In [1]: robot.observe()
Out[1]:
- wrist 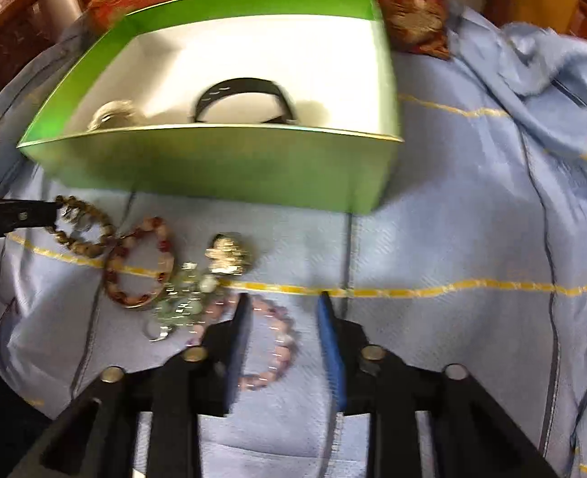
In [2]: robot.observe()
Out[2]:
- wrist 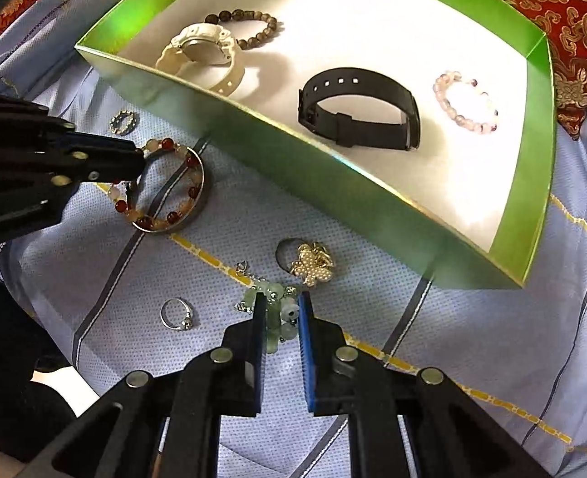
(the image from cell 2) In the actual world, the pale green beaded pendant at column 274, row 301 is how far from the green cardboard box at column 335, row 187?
approx. 6.4 cm
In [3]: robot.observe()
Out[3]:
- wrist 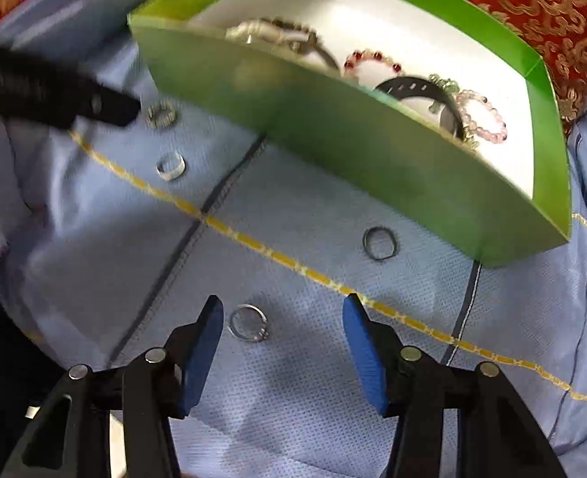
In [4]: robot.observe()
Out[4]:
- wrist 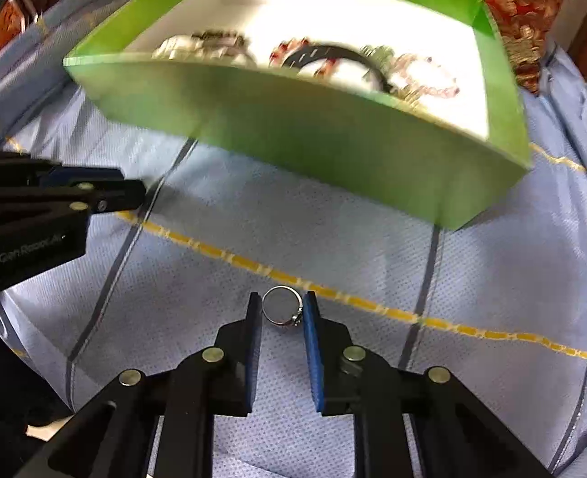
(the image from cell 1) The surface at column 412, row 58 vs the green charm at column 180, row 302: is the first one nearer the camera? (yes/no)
no
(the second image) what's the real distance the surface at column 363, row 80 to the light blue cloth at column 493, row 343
approx. 16.3 cm
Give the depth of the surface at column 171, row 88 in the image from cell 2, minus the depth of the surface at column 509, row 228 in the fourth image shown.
-3.0 cm
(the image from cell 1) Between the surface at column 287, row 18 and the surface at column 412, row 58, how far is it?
approx. 13.1 cm
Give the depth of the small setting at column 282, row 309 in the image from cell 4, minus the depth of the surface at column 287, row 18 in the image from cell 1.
-8.6 cm
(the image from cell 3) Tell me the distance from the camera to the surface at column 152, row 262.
approx. 13.4 cm
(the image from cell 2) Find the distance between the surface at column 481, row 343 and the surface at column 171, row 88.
approx. 21.0 cm
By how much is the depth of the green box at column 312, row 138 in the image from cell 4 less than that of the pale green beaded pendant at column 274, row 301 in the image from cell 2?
2.3 cm
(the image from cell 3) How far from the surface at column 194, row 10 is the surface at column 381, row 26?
approx. 17.0 cm
